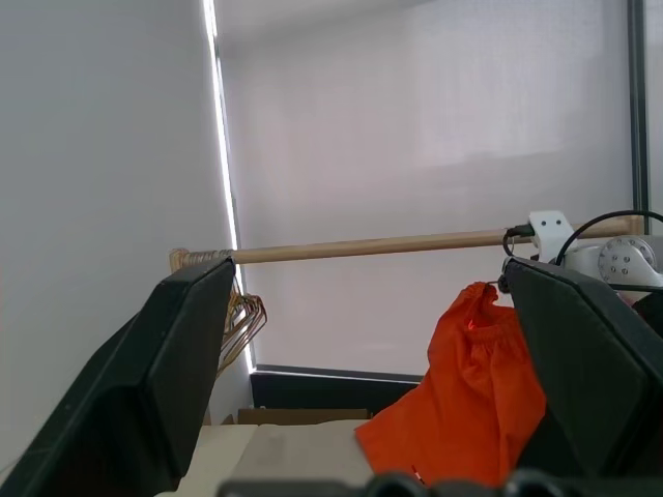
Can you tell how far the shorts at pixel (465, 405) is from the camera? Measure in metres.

0.571 metres.

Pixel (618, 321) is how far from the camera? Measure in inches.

2.7 inches.

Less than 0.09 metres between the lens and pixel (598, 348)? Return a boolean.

True

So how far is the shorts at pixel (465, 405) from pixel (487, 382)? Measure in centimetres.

5.2 centimetres.

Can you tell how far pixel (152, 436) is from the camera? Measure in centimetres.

6.8 centimetres.

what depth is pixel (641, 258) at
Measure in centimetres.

35.3 centimetres.

